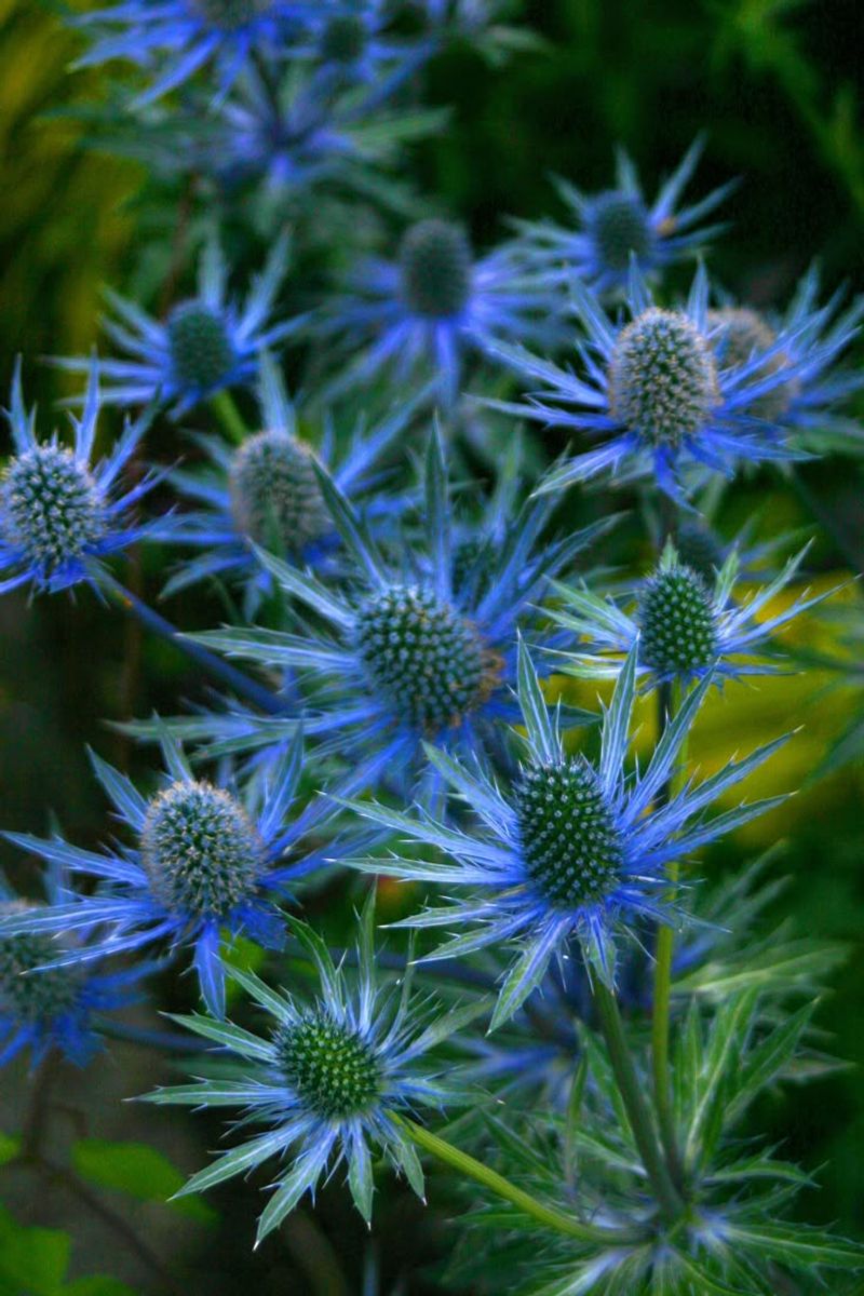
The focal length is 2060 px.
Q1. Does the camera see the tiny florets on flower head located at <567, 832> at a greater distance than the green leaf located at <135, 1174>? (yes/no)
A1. No

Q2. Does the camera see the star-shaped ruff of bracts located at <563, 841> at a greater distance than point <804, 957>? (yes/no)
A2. No

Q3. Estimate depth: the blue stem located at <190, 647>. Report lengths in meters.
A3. 0.404 m

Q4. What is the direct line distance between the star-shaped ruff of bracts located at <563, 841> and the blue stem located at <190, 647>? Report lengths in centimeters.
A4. 9.4 cm

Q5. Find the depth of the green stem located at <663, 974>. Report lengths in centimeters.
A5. 36.7 cm

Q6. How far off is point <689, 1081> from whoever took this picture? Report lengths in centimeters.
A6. 40.8 cm

